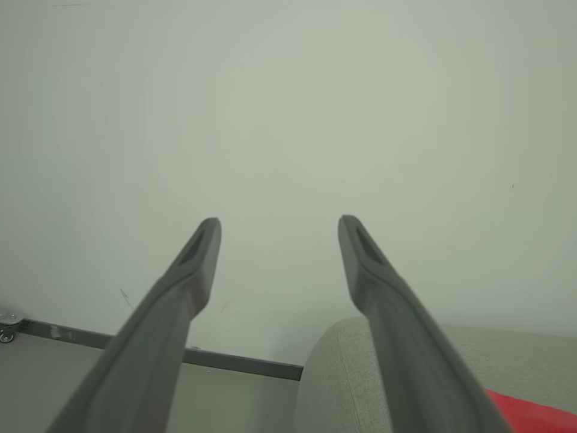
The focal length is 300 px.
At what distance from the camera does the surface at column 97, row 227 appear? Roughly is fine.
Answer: 73 centimetres
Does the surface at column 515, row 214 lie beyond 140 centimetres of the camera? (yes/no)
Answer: no
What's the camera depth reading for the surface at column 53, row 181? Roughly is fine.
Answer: 71 centimetres
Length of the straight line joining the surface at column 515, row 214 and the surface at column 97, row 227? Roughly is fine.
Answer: 101 centimetres
